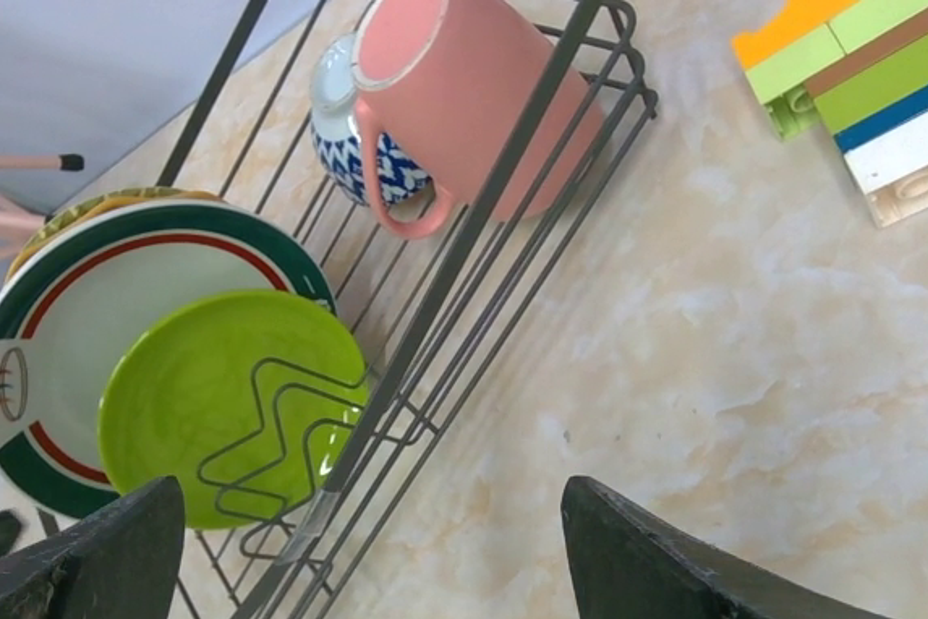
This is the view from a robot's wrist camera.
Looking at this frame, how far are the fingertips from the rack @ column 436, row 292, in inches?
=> About 5.6 inches
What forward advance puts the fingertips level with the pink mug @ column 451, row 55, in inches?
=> About 7.9 inches
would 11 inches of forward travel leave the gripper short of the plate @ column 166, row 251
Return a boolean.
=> False
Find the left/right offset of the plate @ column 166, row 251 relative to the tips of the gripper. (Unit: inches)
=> Left: 4.3 inches
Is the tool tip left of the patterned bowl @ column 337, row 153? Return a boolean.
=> False
